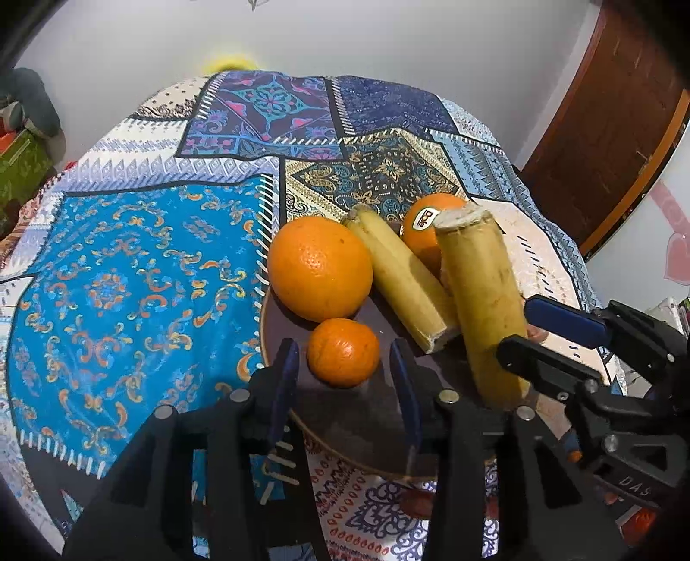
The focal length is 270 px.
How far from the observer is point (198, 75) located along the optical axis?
0.712 m

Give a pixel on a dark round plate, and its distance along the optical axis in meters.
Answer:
(367,414), 0.127 meters

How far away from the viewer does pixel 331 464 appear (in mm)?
116

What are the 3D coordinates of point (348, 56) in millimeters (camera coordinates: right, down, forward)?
(11, -962, 855)

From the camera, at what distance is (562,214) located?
55.07 inches

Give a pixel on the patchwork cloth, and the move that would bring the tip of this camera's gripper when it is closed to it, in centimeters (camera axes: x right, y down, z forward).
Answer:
[130, 268], offset (-15.6, -4.2, 1.4)

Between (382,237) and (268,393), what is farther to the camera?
(382,237)

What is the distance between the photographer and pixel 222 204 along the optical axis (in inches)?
8.33

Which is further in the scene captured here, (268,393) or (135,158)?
(135,158)

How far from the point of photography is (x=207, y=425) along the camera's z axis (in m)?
0.063

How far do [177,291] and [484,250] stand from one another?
7.02 inches

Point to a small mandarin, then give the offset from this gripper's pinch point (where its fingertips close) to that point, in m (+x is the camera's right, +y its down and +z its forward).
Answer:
(344, 352), offset (-0.001, -0.002, -0.016)

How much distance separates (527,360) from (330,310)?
100 millimetres

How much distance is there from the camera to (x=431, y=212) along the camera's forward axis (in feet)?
0.561

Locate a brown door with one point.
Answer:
(613, 130)

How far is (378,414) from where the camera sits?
0.421ft

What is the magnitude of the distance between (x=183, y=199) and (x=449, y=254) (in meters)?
0.224

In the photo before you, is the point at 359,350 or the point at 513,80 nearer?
the point at 359,350

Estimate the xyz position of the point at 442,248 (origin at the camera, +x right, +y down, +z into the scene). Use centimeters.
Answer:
(4.6, -1.4, 12.0)

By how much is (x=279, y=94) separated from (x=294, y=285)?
0.350 metres

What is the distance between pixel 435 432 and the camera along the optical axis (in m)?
0.064
